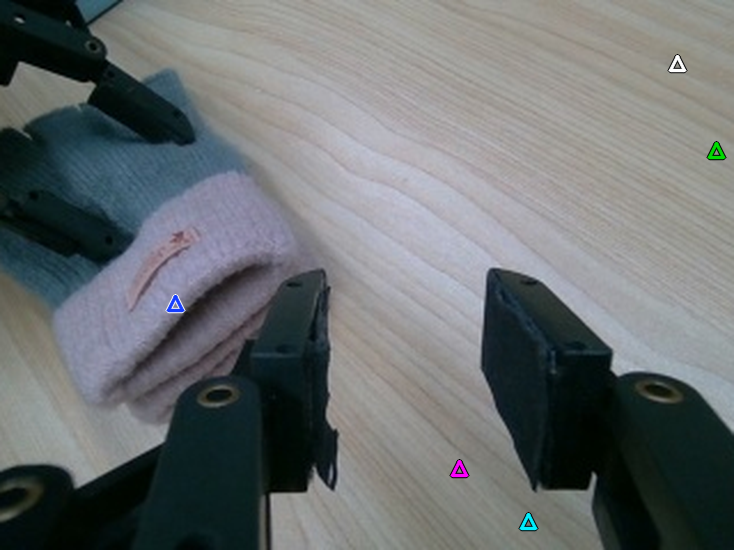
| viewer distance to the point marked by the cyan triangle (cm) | 14.5 |
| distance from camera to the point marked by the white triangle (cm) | 21.6 |
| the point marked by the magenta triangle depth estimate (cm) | 15.4 |
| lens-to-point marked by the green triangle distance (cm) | 19.3 |
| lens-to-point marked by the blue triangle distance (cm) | 14.7 |
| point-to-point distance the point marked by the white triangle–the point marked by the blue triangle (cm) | 22.7 |
